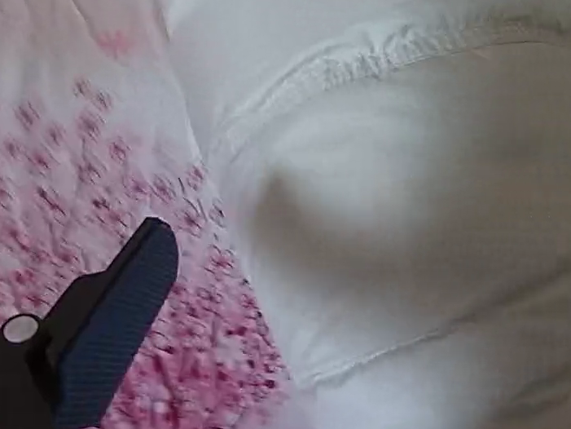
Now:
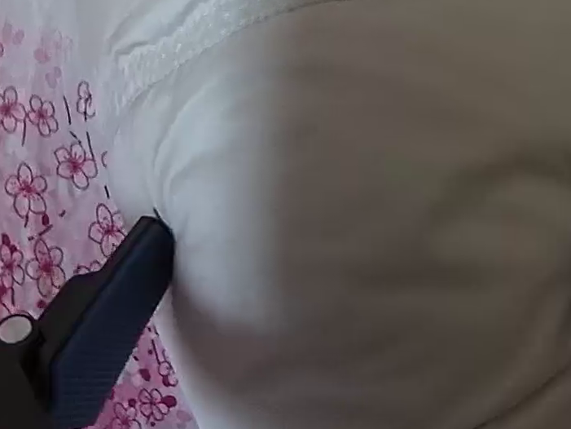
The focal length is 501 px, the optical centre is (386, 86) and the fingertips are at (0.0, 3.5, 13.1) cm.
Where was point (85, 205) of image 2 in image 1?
[200, 247]
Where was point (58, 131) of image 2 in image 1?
[176, 199]
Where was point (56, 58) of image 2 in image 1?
[168, 151]
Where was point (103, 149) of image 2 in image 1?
[209, 209]
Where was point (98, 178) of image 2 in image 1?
[208, 228]
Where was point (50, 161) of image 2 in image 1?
[173, 219]
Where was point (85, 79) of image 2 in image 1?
[190, 163]
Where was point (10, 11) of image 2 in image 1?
[130, 123]
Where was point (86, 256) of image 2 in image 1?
[204, 282]
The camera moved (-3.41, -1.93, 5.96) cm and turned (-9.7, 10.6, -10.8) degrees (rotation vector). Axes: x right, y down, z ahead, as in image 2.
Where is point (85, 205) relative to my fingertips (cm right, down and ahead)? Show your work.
Match in image 1: (200, 247)
Lens distortion: significant, but it mostly cancels in the depth
With the camera's turn undone = (200, 247) rotated by (9.7, -10.6, 10.8) degrees = (73, 120)
Parallax in y = 120 - 205 = -85 px
Pixels from centre = 120 - 86 = 34 px
Depth = (focal length · move down - pixels from centre · move ahead) / parallax = (501 · (-1.93) - 34 · 5.96) / (-85) = (-966.93 - 202.64) / (-85) = -1169.57 / (-85) = 13.8 cm
Right of the camera ≈ -9.8 cm
Down from the camera ≈ 3.9 cm
Offset = (right, down, depth) - fingertips = (-9.8, 3.9, 13.8) - (0.0, 3.5, 13.1) = (-9.8, 0.4, 0.7) cm
Between the fingers? no
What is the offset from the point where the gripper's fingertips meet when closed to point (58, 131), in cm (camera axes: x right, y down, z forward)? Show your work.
Match in image 1: (176, 199)
Lens distortion: significant, but it mostly cancels in the depth
With the camera's turn undone = (176, 199) rotated by (9.7, -10.6, 10.8) degrees = (50, 66)
Parallax in y = 66 - 131 = -65 px
Pixels from centre = 66 - 86 = -20 px
Depth = (focal length · move down - pixels from centre · move ahead) / parallax = (501 · (-1.93) - (-20) · 5.96) / (-65) = (-966.93 - (-119.2)) / (-65) = -847.73 / (-65) = 13.0 cm
Right of the camera ≈ -10.1 cm
Down from the camera ≈ 1.4 cm
Offset = (right, down, depth) - fingertips = (-10.1, 1.4, 13.0) - (0.0, 3.5, 13.1) = (-10.1, -2.1, -0.1) cm
Between the fingers? no
